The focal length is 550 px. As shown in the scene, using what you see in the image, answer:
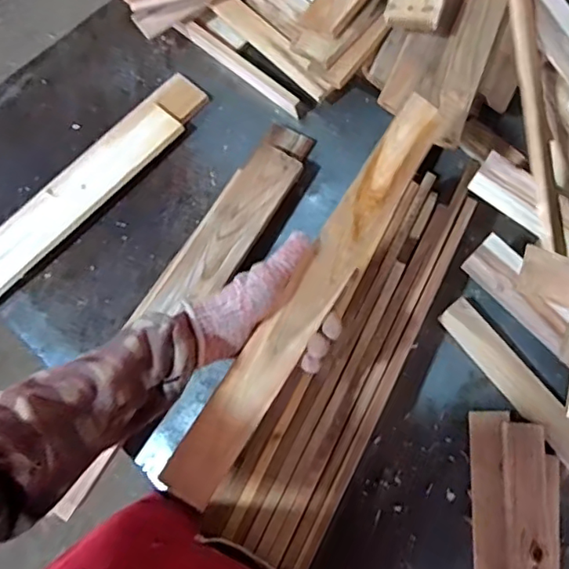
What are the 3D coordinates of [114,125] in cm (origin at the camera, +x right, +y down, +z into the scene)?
(-25.0, -24.9, 87.7)

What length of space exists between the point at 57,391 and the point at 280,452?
280 mm

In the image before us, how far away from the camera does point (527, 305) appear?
0.636 meters

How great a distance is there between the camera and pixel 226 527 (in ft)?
2.138

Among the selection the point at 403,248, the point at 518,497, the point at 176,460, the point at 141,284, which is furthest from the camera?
the point at 141,284

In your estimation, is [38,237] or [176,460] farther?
[38,237]

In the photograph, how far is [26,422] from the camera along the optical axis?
0.435 metres

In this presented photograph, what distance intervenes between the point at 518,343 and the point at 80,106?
748 mm

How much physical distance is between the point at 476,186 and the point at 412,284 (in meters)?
0.155

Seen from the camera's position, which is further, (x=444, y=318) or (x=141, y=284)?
(x=141, y=284)

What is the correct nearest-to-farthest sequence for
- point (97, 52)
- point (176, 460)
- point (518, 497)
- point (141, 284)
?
point (176, 460), point (518, 497), point (141, 284), point (97, 52)

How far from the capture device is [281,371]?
55.5 centimetres

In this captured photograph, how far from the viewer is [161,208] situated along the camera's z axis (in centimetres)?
84.1

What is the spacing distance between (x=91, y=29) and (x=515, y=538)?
970mm

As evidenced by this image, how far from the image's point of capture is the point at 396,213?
2.315 ft

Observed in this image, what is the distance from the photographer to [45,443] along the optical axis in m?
0.433

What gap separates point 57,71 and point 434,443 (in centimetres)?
80.4

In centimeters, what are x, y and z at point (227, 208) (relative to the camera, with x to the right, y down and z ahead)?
(-7.1, -10.9, 77.3)

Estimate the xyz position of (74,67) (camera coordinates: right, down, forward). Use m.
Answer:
(-0.328, -0.357, 0.925)

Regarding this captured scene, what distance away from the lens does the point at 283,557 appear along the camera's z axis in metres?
0.629

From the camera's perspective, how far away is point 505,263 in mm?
654

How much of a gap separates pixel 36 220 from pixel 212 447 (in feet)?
1.543

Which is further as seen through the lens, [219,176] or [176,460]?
[219,176]
